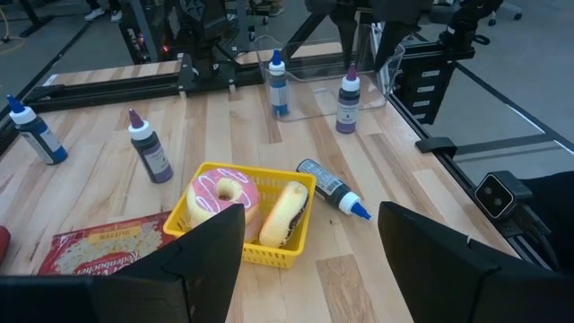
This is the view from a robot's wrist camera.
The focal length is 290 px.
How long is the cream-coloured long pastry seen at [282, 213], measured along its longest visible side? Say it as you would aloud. seven centimetres
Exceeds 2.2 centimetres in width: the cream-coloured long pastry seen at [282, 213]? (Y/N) Y
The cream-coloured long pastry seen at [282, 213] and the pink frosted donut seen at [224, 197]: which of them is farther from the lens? the pink frosted donut
